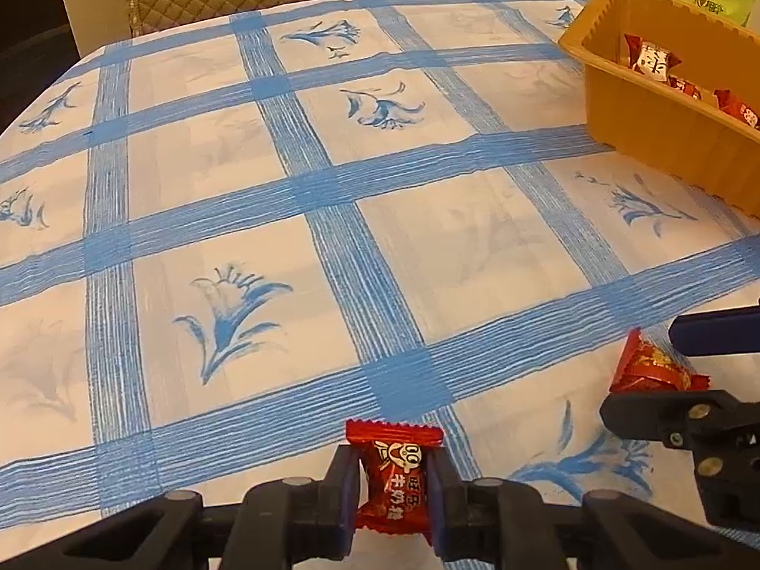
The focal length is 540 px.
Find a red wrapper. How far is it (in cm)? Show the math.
Pixel: (391, 448)
Opposite edges: (385, 532), (395, 423)
Size in pixels = √((395 - 385)² + (532 - 423)²) = 109 px
Physical size ≈ 3.3 cm
Depth = focal length × physical size / size in pixels = 540 × 3.3 / 109 = 16.3 cm
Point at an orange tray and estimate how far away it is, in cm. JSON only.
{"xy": [677, 134], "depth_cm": 25.7}
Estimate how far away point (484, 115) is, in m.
0.310
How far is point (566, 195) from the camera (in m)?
0.271
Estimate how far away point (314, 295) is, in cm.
22.7
